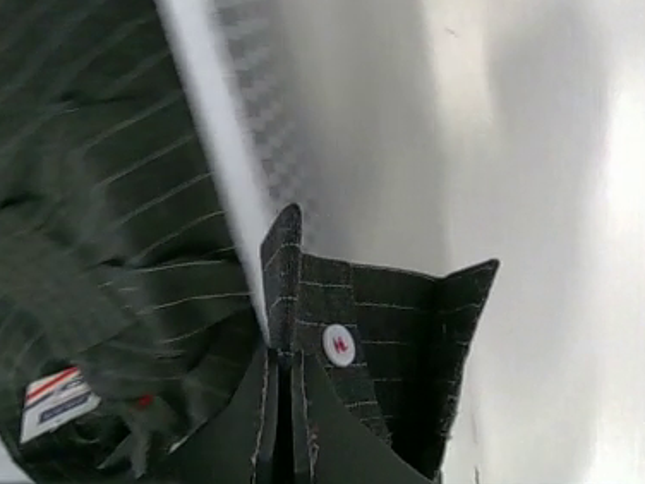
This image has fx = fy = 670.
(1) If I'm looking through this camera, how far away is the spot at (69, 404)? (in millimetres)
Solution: It's roughly 346 mm from the lens.
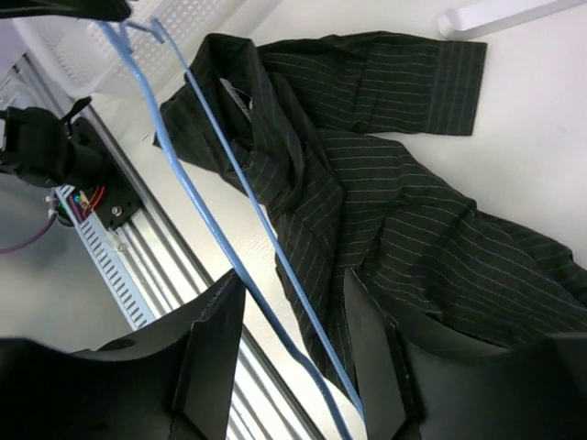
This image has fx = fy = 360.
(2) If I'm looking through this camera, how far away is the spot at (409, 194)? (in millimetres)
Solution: It's roughly 356 mm from the lens.
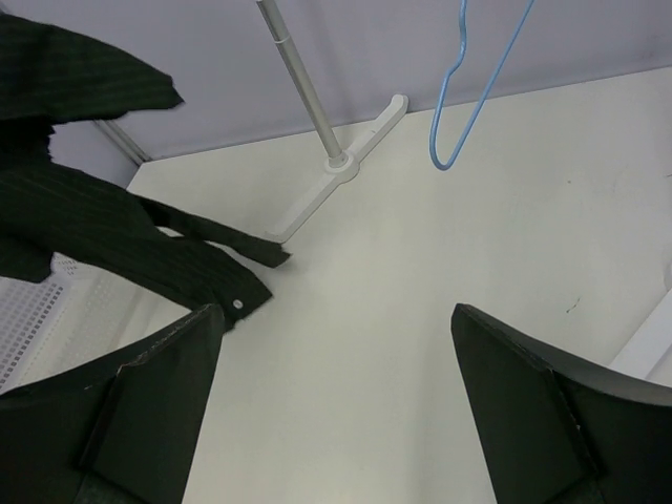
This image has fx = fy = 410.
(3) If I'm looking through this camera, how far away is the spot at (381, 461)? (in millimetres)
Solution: It's roughly 442 mm from the lens.
